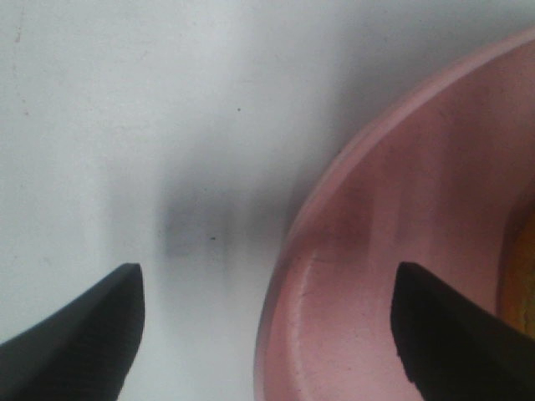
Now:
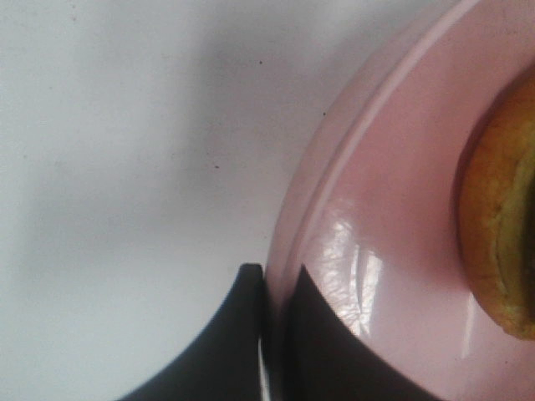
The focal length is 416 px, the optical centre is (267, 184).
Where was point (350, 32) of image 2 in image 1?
[352, 47]
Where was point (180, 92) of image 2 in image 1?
[149, 169]
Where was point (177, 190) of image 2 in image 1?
[170, 273]
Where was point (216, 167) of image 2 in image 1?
[210, 243]
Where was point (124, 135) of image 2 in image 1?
[99, 226]
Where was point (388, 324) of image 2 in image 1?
out of view
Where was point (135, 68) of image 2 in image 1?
[94, 155]
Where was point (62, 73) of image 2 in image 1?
[24, 176]
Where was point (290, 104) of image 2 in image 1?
[286, 155]
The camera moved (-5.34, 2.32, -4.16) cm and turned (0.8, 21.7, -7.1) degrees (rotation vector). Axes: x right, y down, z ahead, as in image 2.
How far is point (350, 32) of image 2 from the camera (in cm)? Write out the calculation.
In image 1: (352, 47)
Lens distortion: small
With the camera's turn undone = (352, 47) rotated by (-0.8, -21.7, 7.1) degrees = (209, 57)
Parallax in x = 209 − 350 = -141 px
Pixels from centre = 209 − 267 = -58 px
Depth = (focal length × move right − pixels from centre × move ahead) ÷ parallax = (416 × (-5.34) − (-58) × (-4.16)) ÷ (-141) = (-2221.44 − 241.28) ÷ (-141) = -2462.72 ÷ (-141) = 17.5 cm
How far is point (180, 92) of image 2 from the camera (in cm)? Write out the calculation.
In image 1: (149, 169)
Lens distortion: small
With the camera's turn undone = (149, 169) rotated by (-0.8, -21.7, 7.1) degrees = (-49, 144)
Parallax in x = -49 − 180 = -229 px
Pixels from centre = -49 − 267 = -316 px
Depth = (focal length × move right − pixels from centre × move ahead) ÷ parallax = (416 × (-5.34) − (-316) × (-4.16)) ÷ (-229) = (-2221.44 − 1314.56) ÷ (-229) = -3536 ÷ (-229) = 15.4 cm
